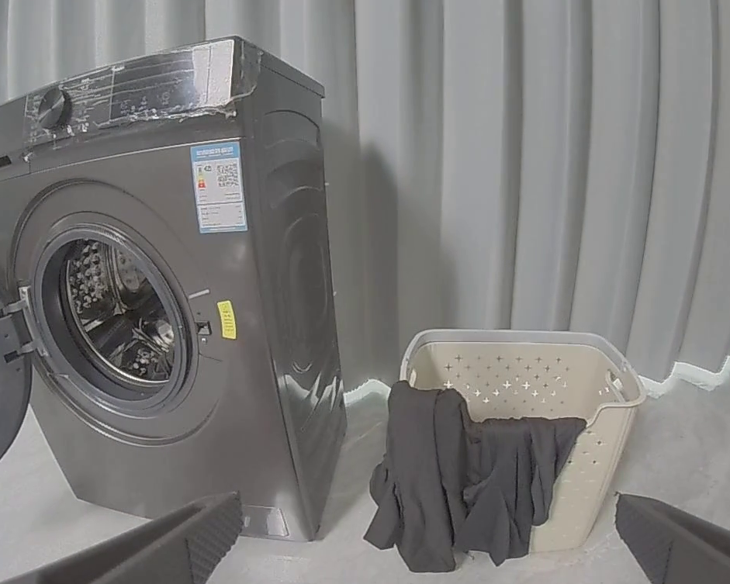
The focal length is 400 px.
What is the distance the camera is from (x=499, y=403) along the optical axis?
815 millimetres

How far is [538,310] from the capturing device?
1.07 metres

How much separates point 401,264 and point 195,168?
2.124ft

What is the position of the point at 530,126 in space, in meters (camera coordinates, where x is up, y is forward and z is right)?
(0.433, 0.942, 0.419)

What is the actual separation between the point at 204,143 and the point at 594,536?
37.65 inches

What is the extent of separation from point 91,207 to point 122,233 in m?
0.07

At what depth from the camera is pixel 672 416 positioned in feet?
3.07

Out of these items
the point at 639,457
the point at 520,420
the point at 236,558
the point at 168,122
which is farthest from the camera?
the point at 639,457

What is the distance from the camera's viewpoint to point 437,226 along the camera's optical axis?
1094 millimetres

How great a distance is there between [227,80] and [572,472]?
0.75 metres

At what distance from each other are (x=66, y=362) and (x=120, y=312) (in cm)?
31.8

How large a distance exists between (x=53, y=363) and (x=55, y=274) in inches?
6.70

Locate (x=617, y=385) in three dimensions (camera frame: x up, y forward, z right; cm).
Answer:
(-17.3, 63.2, 45.4)

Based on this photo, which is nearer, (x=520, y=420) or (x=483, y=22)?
(x=520, y=420)

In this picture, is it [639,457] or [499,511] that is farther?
[639,457]

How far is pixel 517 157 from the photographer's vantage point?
3.173 feet

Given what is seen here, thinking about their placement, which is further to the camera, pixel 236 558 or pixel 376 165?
pixel 376 165

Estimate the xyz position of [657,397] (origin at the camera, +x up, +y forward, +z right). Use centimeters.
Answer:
(-33.4, 103.1, 90.3)

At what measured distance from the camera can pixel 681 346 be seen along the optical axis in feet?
3.55

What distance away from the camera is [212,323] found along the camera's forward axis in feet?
1.89

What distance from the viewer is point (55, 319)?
2.173 ft

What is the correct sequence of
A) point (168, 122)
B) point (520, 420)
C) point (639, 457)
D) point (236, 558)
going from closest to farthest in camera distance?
point (168, 122)
point (520, 420)
point (236, 558)
point (639, 457)

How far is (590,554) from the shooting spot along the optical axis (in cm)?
60.7
